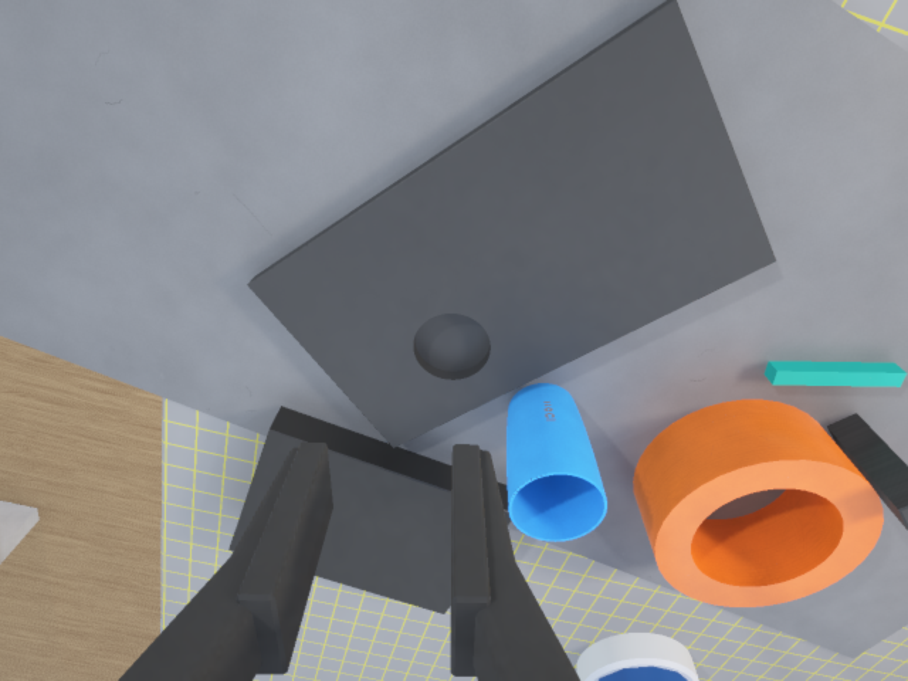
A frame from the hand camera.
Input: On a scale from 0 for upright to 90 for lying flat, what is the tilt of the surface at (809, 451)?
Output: about 0°
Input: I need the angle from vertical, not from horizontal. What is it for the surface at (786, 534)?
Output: about 0°
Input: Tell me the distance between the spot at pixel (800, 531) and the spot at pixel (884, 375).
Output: about 10.0 centimeters
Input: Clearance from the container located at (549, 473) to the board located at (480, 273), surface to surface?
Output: about 0.7 centimeters
